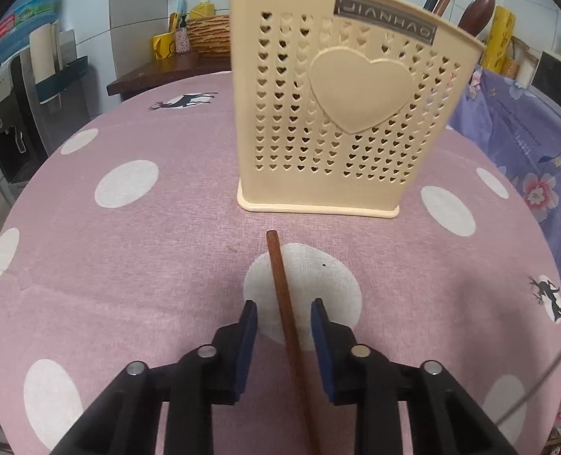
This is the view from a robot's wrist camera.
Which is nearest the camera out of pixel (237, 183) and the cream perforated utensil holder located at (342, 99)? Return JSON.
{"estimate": "cream perforated utensil holder located at (342, 99)"}
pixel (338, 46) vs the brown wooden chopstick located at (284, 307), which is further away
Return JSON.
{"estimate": "brown wooden chopstick located at (284, 307)"}
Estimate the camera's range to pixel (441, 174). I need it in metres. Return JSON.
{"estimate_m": 0.249}
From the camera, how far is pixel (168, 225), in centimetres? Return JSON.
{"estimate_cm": 16.6}
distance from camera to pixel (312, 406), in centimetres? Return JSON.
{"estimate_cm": 9.7}
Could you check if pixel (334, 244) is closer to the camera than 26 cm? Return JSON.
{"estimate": true}
